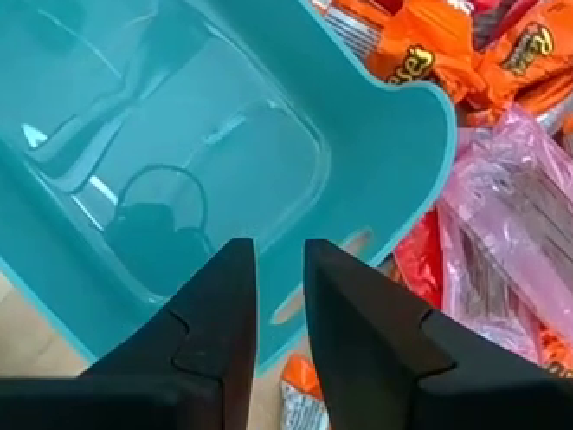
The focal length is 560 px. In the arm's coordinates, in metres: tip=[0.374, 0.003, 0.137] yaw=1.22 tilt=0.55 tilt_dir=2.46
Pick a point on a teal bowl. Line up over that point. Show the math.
Teal bowl: pixel (111, 111)
Going straight down, the gripper lands at: (198, 265)
Offset right in the picture ≈ -0.040 m
Offset up in the picture ≈ 0.067 m
Picture right, in the arm's axes = (cos(yaw), sin(yaw)) = (cos(1.22), sin(1.22)) = (0.344, 0.939)
Picture up, in the arm's axes = (-sin(yaw), cos(yaw)) = (-0.939, 0.344)
Move = offset right × picture right + offset up × picture up = -0.040 × (0.344, 0.939) + 0.067 × (-0.939, 0.344) = (-0.077, -0.015) m
Target = tip + move = (0.374, 0.003) + (-0.077, -0.015) = (0.297, -0.012) m
Length of the move = √((-0.077)² + (-0.015)²) = 0.078 m
Already lined up (within 0.02 m)? 0.078 ≥ 0.02, so no
